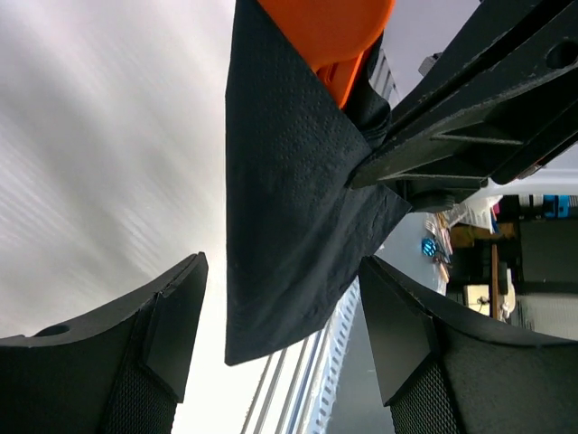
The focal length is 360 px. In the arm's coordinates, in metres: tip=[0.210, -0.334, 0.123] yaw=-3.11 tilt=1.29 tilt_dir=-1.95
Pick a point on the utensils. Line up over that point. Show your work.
Utensils: pixel (330, 32)
Where the gripper would land: (275, 262)
Error right in the picture: about -0.047 m, ignoring height (the point only appears right of the landing spot because of the viewpoint)
Error up in the picture: about 0.055 m
Picture right, in the arm's axes = (cos(yaw), sin(yaw)) = (cos(-3.11), sin(-3.11)) = (-1.000, -0.032)
Picture up, in the arm's axes = (-sin(yaw), cos(yaw)) = (0.032, -1.000)
Move = error right * picture right + error up * picture up = -0.047 * (-1.000, -0.032) + 0.055 * (0.032, -1.000) = (0.049, -0.053) m
New position = tip + move = (0.210, -0.334) + (0.049, -0.053) = (0.259, -0.387) m
Length of the move = sqrt(0.049^2 + (-0.053)^2) = 0.072 m
Lined up to begin with (within 0.02 m)? 0.072 >= 0.02, so no
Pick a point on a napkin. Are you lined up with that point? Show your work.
Napkin: pixel (289, 199)
Where the gripper would land: (275, 262)
Error right in the picture: about -0.014 m, ignoring height (the point only appears right of the landing spot because of the viewpoint)
Error up in the picture: about 0.021 m
Picture right, in the arm's axes = (cos(yaw), sin(yaw)) = (cos(-3.11), sin(-3.11)) = (-1.000, -0.032)
Picture up, in the arm's axes = (-sin(yaw), cos(yaw)) = (0.032, -1.000)
Move = error right * picture right + error up * picture up = -0.014 * (-1.000, -0.032) + 0.021 * (0.032, -1.000) = (0.015, -0.021) m
New position = tip + move = (0.210, -0.334) + (0.015, -0.021) = (0.225, -0.355) m
Length of the move = sqrt(0.015^2 + (-0.021)^2) = 0.026 m
Lined up (within 0.02 m)? 0.026 >= 0.02, so no
